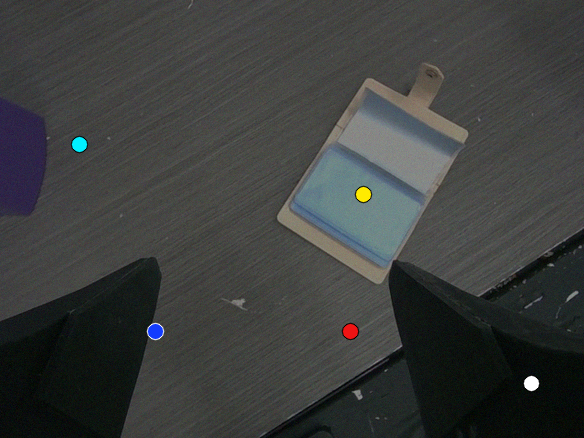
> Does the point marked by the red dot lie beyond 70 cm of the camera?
No
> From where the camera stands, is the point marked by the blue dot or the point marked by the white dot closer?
point marked by the white dot
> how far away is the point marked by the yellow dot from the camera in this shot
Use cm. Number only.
33.6
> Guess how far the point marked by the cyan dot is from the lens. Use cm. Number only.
35.2
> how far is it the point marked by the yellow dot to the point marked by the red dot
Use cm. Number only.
11.4
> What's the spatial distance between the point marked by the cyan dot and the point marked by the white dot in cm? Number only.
37.9
